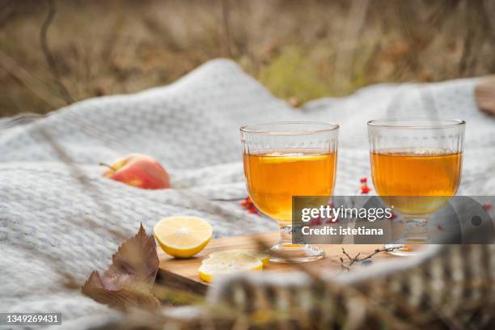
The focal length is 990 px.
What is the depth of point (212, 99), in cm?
159.4
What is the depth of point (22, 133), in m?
1.379
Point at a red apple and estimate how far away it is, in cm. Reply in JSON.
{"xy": [138, 172], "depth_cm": 120.4}
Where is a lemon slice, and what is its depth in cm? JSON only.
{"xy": [291, 158], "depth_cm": 82.0}
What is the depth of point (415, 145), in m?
0.825
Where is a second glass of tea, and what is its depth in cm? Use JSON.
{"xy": [289, 175], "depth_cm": 82.3}
